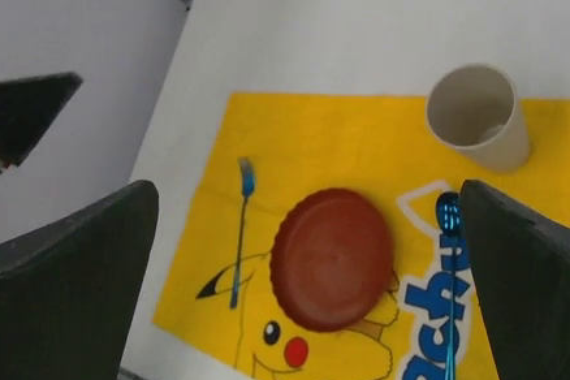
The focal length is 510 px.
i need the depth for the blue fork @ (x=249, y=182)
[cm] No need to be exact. roughly 76 centimeters
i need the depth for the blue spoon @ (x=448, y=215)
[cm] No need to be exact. roughly 56 centimeters
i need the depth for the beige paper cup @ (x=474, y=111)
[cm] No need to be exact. roughly 54 centimeters
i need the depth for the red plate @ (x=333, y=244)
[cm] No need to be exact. roughly 64 centimeters
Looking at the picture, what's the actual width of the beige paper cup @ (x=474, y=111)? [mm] roughly 86 millimeters
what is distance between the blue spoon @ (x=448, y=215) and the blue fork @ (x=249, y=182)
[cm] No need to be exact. roughly 32 centimeters
